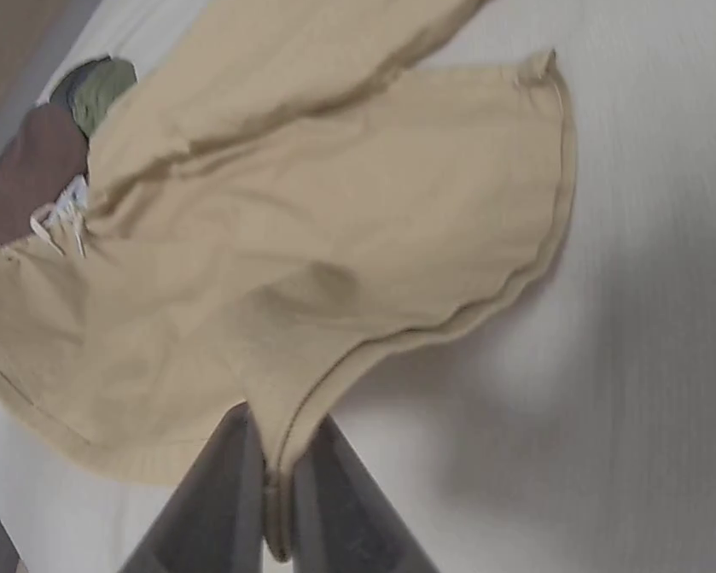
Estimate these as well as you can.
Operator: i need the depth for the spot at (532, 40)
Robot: 19.4 cm.
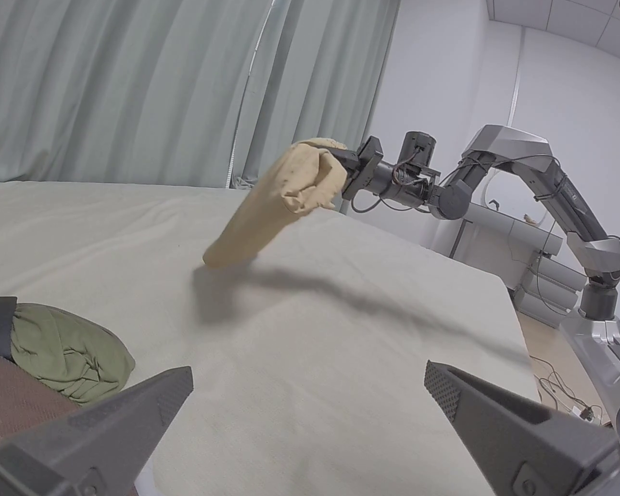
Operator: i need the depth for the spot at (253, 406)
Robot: 22.3 cm.
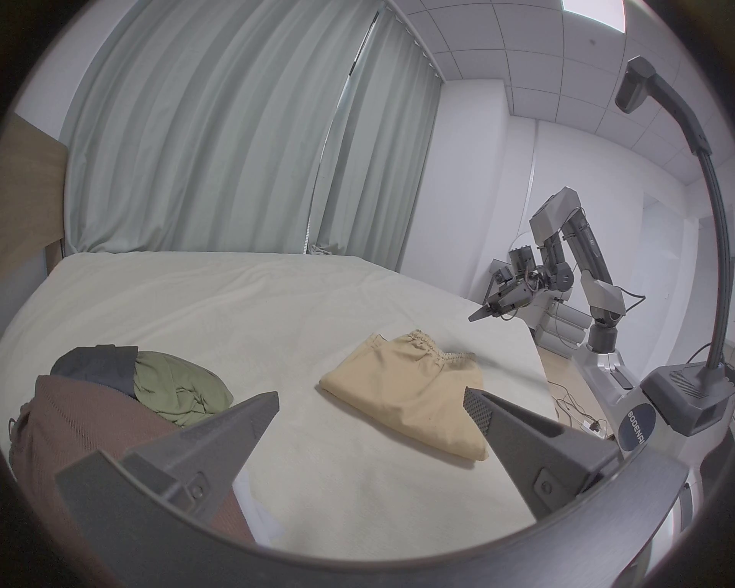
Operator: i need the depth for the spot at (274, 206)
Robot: 108.9 cm.
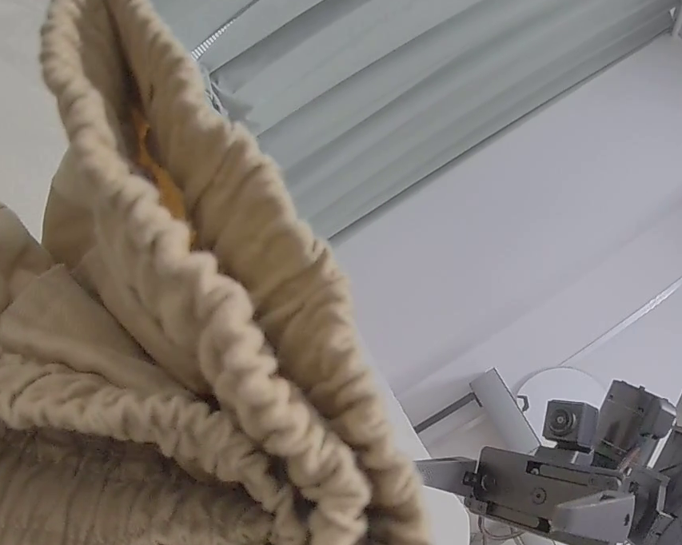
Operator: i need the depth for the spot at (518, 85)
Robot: 188.4 cm.
